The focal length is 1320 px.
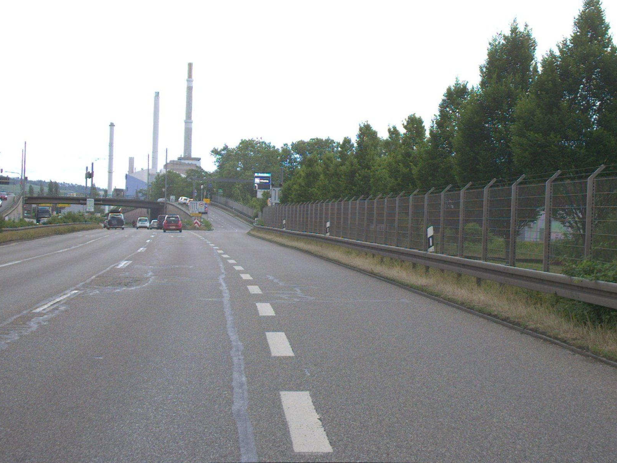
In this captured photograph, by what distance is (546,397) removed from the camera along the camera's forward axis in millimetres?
11365

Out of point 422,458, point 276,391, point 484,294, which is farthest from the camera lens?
point 484,294

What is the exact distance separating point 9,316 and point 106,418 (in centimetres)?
1036

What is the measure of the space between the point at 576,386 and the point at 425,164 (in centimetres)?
4203

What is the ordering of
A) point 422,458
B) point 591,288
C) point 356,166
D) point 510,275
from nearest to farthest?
point 422,458 < point 591,288 < point 510,275 < point 356,166

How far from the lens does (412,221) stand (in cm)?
3953

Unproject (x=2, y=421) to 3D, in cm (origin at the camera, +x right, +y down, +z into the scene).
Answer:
(-221, 137, 958)

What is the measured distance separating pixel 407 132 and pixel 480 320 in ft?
141

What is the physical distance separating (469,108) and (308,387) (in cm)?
3522

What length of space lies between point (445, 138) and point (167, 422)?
37052 millimetres

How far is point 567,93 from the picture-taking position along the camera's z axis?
29892 millimetres

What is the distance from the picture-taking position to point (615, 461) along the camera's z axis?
27.3 ft

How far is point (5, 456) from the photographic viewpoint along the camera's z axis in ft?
27.2

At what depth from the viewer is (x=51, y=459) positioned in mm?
8111

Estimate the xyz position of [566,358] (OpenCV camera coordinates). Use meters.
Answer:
(2.86, 1.40, 14.69)

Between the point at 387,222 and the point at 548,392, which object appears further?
the point at 387,222

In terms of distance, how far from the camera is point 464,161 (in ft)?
126

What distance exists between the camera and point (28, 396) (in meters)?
10.9

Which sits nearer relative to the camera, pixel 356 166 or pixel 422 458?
pixel 422 458

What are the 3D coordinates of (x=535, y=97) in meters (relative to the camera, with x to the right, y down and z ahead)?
(6.43, -3.79, 37.46)

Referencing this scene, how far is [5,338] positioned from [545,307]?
27.1ft

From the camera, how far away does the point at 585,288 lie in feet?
57.6
